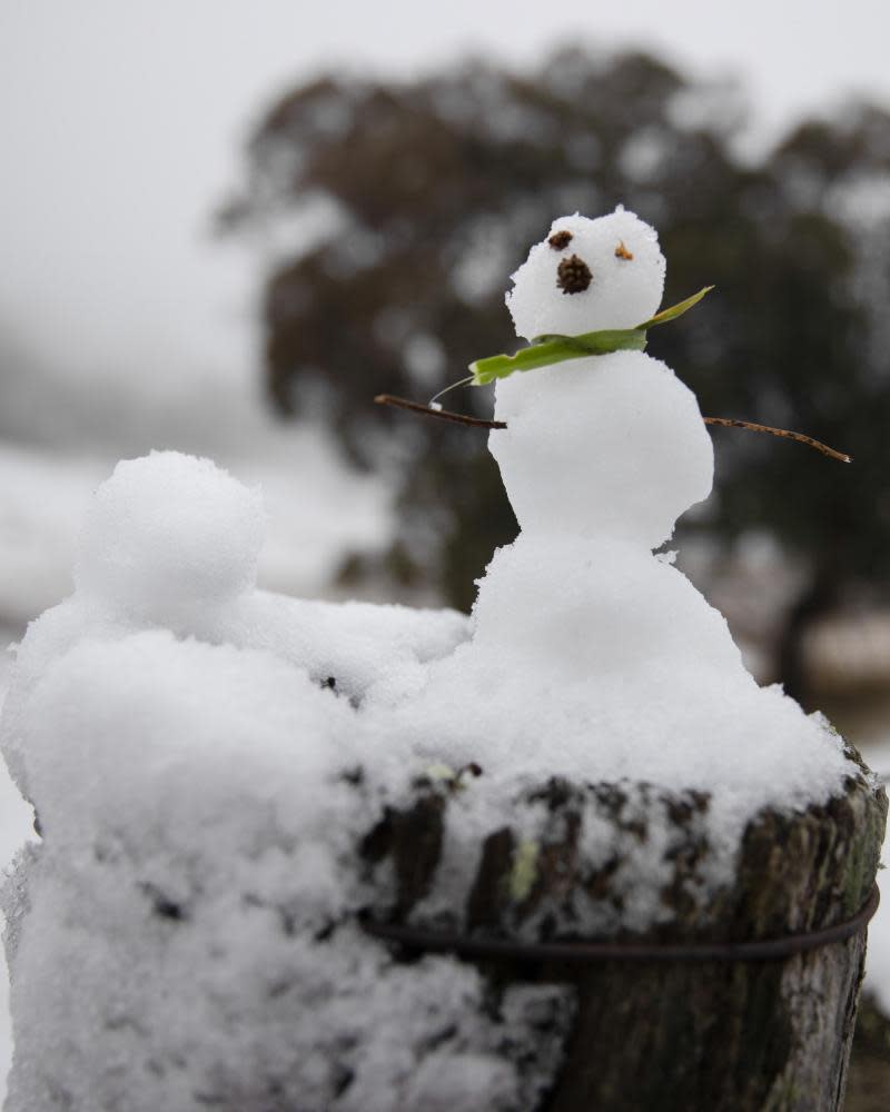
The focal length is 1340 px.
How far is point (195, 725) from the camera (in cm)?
35.0
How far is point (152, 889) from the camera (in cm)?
35.2
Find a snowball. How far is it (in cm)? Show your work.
Position in the image: (602, 447)
Opposite edges: (491, 432), (711, 463)
Apparent size = sqrt((711 - 491)**2 + (463 - 432)**2) = 222 px
Actual size ~ 7.1 cm
Depth = focal length * actual size / apparent size = 1340 * 7.1 / 222 = 42.9 cm
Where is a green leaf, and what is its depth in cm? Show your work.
Position in the image: (576, 346)
Opposite edges: (474, 375), (712, 288)
Apparent size = sqrt((712 - 474)**2 + (375 - 288)**2) = 253 px
Actual size ~ 8.0 cm
Depth = focal length * actual size / apparent size = 1340 * 8.0 / 253 = 42.4 cm
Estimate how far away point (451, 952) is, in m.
0.350
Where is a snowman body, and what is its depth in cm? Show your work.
Position in the image: (597, 477)
Opposite edges: (581, 217), (621, 684)
Apparent size = sqrt((621 - 581)**2 + (684 - 217)**2) = 469 px
Actual size ~ 14.8 cm
Depth = focal length * actual size / apparent size = 1340 * 14.8 / 469 = 42.3 cm
